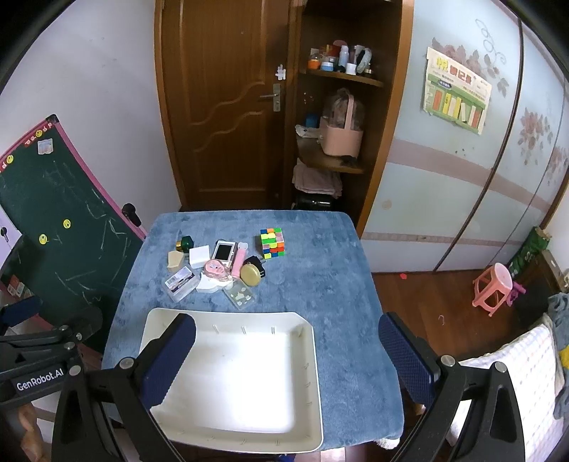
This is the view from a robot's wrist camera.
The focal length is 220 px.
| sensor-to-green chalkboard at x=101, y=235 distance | 54 cm. |
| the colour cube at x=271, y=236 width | 5 cm. |
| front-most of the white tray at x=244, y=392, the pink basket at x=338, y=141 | The white tray. |
